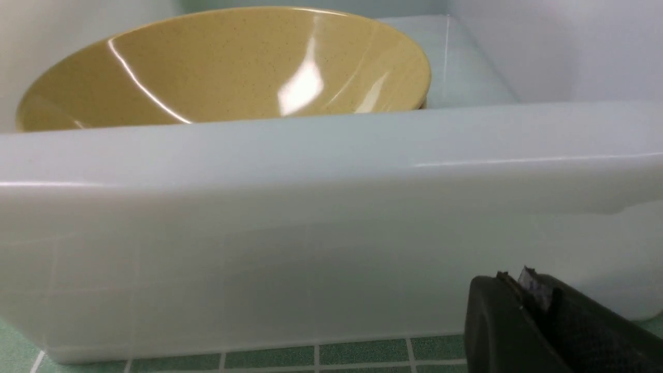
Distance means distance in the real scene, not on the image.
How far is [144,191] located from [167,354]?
0.126m

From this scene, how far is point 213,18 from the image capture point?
0.345 meters

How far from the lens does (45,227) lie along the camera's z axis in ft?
0.466

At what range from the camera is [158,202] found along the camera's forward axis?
0.135m

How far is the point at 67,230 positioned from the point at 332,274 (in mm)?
88

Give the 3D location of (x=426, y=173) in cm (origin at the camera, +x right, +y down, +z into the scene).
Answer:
(2.6, -0.5, 13.4)

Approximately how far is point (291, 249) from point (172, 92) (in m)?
0.230

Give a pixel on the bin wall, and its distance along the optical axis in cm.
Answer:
(310, 233), 15.2 cm

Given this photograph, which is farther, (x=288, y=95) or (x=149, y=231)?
(x=288, y=95)

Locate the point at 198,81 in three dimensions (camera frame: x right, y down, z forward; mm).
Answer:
(-100, -82, 348)

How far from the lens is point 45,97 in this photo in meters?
0.267

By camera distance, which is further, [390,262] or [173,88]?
[173,88]

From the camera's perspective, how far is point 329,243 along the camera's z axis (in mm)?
156

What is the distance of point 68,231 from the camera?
0.473ft

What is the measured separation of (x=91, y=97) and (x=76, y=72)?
17 millimetres

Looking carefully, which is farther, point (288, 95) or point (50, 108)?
point (288, 95)

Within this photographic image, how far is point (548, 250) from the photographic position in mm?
167

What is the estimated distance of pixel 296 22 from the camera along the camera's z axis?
0.343 metres
